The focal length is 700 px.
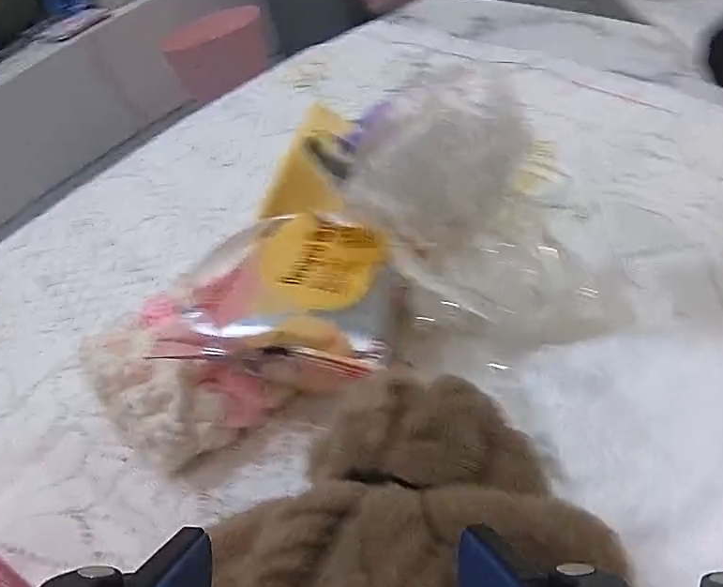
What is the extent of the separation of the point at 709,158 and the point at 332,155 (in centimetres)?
21.5

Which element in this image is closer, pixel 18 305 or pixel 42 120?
pixel 18 305

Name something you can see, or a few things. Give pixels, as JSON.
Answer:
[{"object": "white lace-covered table", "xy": [4, 274]}, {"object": "brown furry plush garment", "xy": [388, 555]}]

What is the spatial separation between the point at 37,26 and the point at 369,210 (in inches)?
67.45

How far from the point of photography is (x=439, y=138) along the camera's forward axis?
0.725 feet

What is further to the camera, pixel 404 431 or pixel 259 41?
pixel 259 41

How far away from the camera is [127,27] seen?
1481mm

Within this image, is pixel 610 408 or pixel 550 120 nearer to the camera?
pixel 610 408

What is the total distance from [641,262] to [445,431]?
151 mm

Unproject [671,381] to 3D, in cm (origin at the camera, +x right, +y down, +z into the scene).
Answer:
(10.7, 2.8, 22.3)

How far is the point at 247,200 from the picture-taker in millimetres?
408

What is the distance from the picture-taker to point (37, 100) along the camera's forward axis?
1407 millimetres

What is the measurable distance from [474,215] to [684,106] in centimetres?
23.3

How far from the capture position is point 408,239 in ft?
0.798

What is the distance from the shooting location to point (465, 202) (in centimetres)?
22.9

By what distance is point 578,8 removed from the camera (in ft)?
5.129

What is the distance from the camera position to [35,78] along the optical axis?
1385mm

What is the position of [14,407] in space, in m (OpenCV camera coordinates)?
(-0.176, 0.054, 0.321)
